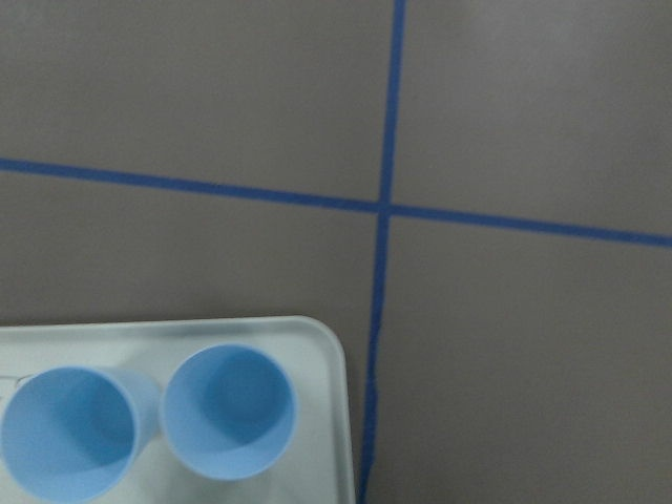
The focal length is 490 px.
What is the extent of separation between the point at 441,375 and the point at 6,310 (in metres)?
0.326

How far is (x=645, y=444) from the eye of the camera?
368 millimetres

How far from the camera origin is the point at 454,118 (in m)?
0.400

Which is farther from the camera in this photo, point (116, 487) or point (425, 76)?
point (425, 76)

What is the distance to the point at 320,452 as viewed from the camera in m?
0.354

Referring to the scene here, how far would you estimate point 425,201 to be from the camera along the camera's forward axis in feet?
1.274

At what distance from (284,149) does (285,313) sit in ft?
0.425

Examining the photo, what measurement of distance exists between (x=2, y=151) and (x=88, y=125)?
68 mm

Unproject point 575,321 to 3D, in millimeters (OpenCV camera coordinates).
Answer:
(186, 52, 380)

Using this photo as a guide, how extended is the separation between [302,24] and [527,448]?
0.379 m

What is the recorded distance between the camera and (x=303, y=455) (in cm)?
35.3

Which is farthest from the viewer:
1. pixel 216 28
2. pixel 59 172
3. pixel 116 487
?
pixel 216 28

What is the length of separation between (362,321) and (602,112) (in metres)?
0.267

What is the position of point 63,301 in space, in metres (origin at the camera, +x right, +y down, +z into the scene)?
(-0.202, 0.035, 0.361)

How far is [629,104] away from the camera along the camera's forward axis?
0.411m

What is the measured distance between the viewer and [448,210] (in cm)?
38.8

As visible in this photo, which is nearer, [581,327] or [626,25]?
[581,327]

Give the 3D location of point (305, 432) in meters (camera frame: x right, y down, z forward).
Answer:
(-0.023, 0.129, 0.355)

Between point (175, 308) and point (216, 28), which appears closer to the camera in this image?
point (175, 308)

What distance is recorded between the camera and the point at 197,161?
1.257 feet

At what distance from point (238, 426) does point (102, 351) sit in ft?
0.378

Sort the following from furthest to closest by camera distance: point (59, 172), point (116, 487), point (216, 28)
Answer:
1. point (216, 28)
2. point (59, 172)
3. point (116, 487)

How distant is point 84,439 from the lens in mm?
330
